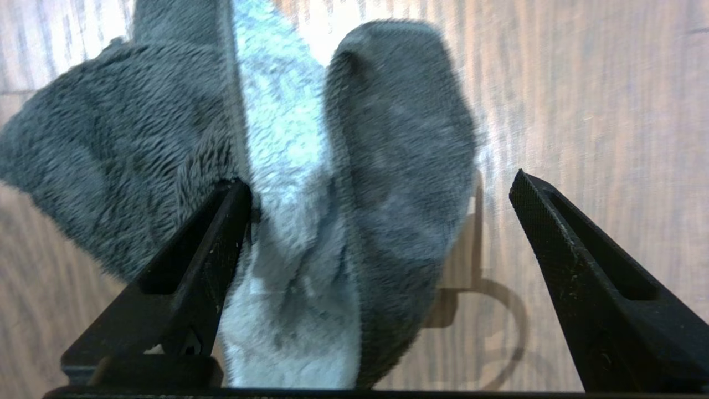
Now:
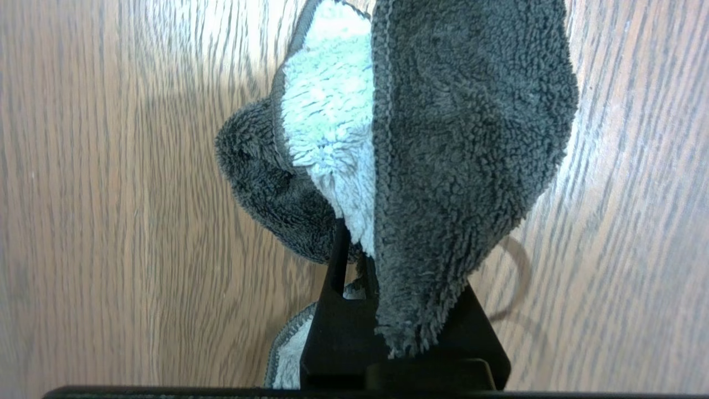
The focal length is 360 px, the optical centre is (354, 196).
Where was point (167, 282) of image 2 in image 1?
out of view
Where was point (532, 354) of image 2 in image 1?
out of view
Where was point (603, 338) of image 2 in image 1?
out of view
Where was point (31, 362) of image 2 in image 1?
out of view
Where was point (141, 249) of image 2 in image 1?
out of view
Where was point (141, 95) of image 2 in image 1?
out of view
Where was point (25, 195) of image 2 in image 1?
out of view
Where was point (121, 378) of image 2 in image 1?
out of view
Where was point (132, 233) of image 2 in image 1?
out of view
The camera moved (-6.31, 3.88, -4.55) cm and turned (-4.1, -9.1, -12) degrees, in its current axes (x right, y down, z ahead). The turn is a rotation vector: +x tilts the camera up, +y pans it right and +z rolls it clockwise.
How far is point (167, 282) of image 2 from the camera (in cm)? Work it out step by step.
In image 1: out of view, so can't triangulate
Estimated depth: about 26.1 cm
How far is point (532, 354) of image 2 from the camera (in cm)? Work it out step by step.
In image 1: out of view, so can't triangulate
Estimated depth: about 23.4 cm
